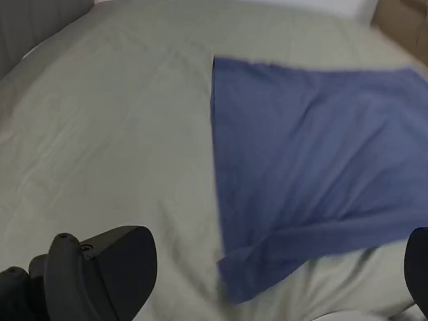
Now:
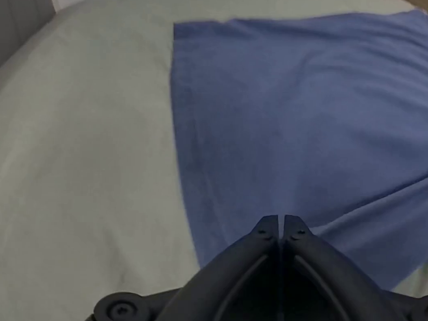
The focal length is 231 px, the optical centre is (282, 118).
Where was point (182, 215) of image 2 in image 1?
[218, 199]
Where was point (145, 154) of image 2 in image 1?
[193, 156]
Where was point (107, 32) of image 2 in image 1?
[152, 45]
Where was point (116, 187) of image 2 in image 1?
[170, 175]
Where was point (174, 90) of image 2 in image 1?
[215, 113]
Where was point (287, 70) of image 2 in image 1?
[297, 113]
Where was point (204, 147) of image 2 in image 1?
[235, 159]
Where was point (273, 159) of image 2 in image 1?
[280, 173]
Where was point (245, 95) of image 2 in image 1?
[266, 127]
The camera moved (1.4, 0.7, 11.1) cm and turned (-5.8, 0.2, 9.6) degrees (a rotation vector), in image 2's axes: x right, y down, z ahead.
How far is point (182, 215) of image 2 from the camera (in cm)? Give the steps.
Same point in image 1: (218, 199)
Lens distortion: too large to triangulate
Estimated depth ≈ 15.8 cm
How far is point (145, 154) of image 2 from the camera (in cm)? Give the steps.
Same point in image 1: (193, 156)
Lens distortion: too large to triangulate
Estimated depth ≈ 19.3 cm
